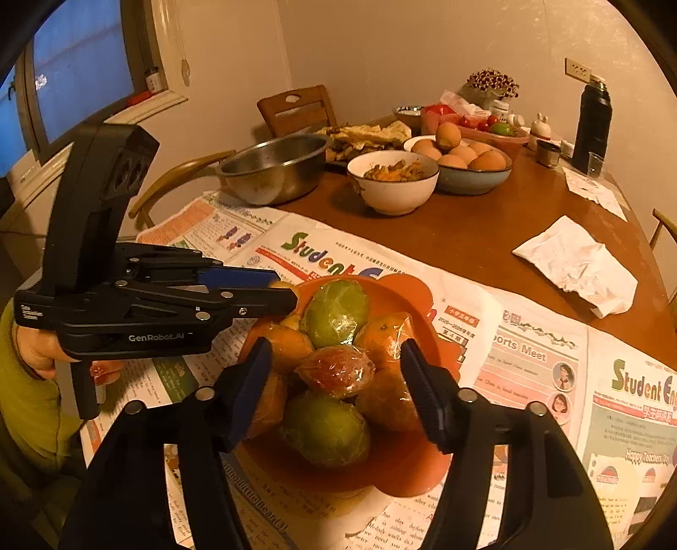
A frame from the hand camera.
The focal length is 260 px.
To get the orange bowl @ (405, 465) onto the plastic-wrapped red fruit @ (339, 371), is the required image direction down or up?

Up

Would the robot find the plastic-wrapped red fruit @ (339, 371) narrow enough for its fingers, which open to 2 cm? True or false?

False

